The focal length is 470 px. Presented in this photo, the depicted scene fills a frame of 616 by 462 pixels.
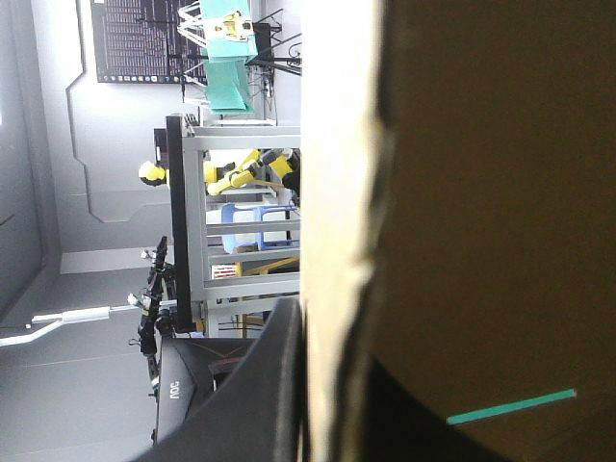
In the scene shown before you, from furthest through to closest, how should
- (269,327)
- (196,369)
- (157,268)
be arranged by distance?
(157,268) → (196,369) → (269,327)

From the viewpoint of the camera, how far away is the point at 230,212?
3.791 metres

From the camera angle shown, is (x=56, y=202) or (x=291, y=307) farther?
(x=56, y=202)

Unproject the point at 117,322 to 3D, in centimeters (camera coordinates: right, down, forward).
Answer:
(-138.6, 86.3, 357.1)

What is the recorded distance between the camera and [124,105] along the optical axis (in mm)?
4322

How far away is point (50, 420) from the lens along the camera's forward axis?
2757mm

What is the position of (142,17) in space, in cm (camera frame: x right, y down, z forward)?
(-138.3, -163.0, 412.3)

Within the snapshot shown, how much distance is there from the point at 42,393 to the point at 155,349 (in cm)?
173.2

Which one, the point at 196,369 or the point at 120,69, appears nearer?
the point at 196,369

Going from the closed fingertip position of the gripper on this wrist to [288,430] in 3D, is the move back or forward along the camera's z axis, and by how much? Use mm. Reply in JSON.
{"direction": "back", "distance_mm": 54}

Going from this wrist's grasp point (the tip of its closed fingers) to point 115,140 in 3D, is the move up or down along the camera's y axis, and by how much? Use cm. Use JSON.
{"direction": "up", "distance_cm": 65.2}

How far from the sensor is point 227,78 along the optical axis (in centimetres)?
326.4

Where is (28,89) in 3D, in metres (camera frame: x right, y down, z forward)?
(-2.375, -1.013, 4.147)

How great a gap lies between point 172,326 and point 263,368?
1787 mm

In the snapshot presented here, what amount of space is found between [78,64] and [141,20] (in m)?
0.664

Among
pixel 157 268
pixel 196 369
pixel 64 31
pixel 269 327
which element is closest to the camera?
pixel 269 327

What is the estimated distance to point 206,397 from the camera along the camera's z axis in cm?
138.8

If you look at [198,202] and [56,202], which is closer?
[198,202]

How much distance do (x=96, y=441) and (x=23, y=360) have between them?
3.119 ft

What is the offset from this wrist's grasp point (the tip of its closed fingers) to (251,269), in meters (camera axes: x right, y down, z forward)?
(-0.327, 0.359, 2.836)

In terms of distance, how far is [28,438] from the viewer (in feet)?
8.660

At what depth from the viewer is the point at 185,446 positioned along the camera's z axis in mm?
61

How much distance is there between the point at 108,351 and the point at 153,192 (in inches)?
69.47

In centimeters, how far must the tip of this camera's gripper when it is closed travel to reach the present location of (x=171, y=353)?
156.0

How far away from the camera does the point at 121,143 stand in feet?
14.513

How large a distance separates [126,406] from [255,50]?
7.717ft

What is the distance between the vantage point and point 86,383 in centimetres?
302.2
